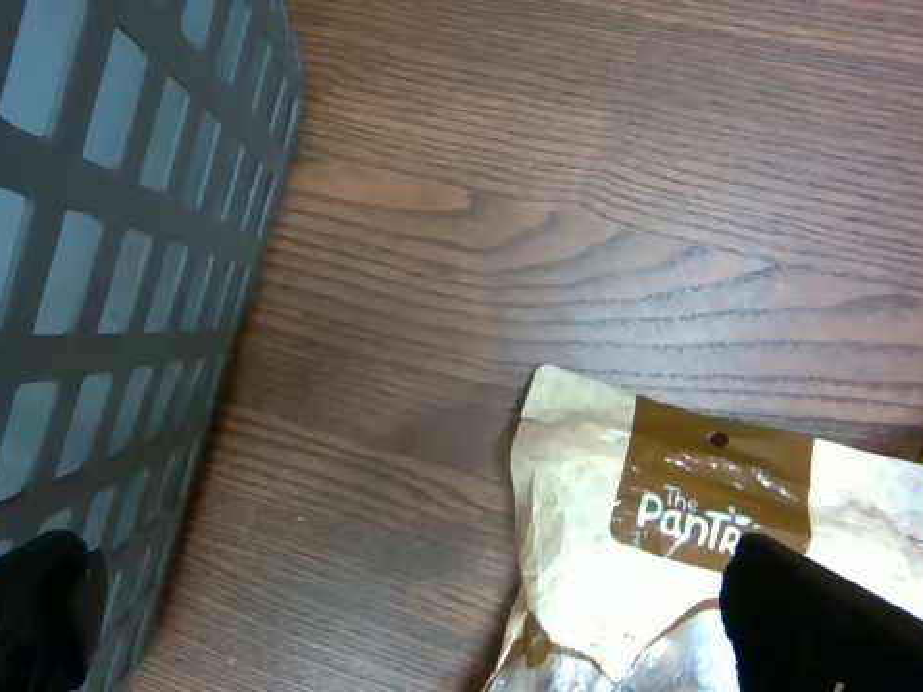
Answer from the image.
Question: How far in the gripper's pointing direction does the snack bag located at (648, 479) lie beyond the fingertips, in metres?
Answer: 0.123 metres forward.

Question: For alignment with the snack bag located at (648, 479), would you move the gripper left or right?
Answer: For the snack bag located at (648, 479), it's right.

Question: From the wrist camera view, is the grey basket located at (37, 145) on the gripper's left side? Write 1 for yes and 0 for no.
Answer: 1

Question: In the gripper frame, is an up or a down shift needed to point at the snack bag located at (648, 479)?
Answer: Go down.

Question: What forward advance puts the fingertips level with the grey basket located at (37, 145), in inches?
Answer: Looks like 1.9 inches.

